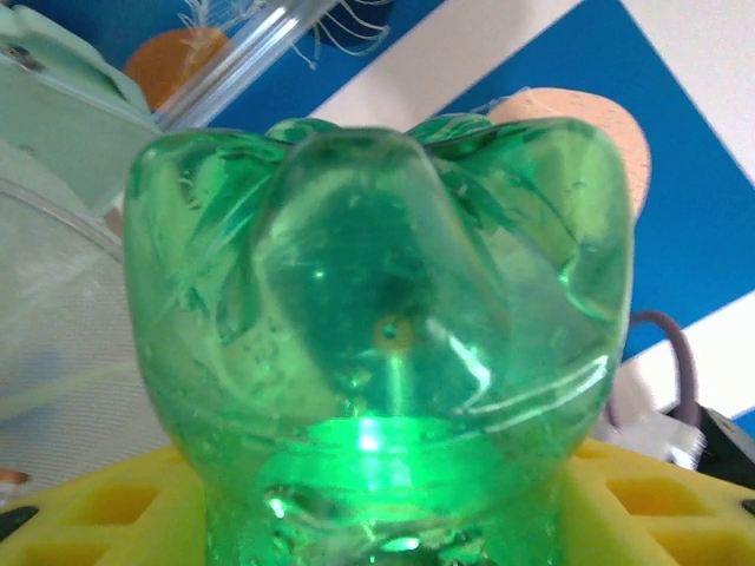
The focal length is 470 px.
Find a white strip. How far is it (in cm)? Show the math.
Pixel: (465, 38)
Edges: (419, 23), (468, 87)
Apparent size = sqrt((468 - 419)**2 + (87 - 23)**2) = 81 px
Actual size ~ 10.9 cm
Depth = focal length * actual size / apparent size = 470 * 10.9 / 81 = 63.2 cm
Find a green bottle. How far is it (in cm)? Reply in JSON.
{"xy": [379, 315], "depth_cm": 6.3}
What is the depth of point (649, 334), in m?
0.595
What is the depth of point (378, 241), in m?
0.065
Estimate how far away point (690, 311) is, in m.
0.578
